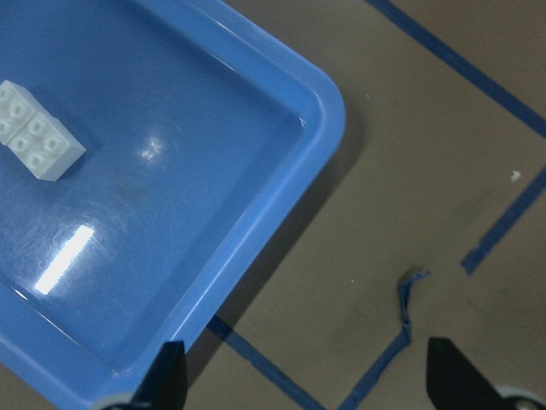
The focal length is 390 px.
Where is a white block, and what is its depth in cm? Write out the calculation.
Location: (37, 137)
Edges: (11, 149), (48, 112)
Span in the image = sqrt((48 - 11)**2 + (149 - 112)**2) = 52 px
Physical span ~ 3.4 cm
Distance from the camera = focal length * physical span / span in the image = 390 * 3.4 / 52 = 25.5 cm
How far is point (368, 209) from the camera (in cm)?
26.0
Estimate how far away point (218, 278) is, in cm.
23.8
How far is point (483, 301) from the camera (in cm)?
25.2
